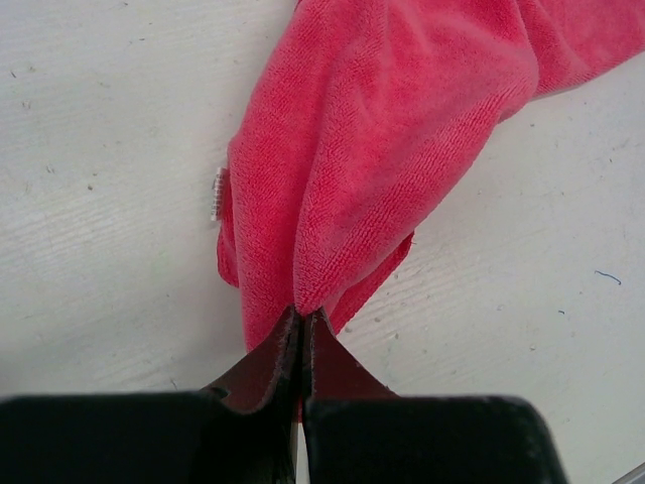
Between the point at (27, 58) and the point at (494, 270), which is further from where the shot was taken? point at (494, 270)
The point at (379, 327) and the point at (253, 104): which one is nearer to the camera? point at (253, 104)
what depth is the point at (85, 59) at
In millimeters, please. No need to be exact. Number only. 182
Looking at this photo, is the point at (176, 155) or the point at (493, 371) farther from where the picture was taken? point at (493, 371)
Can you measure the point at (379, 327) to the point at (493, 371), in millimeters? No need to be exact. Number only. 81
